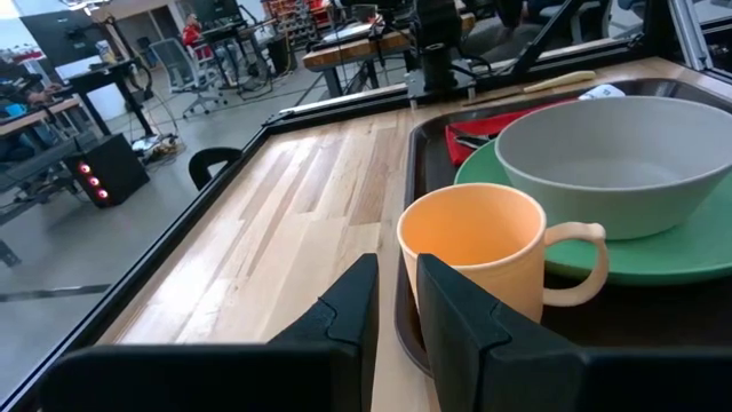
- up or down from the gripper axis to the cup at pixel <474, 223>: Down
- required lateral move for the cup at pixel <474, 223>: Right
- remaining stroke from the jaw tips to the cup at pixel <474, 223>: 0.14 meters
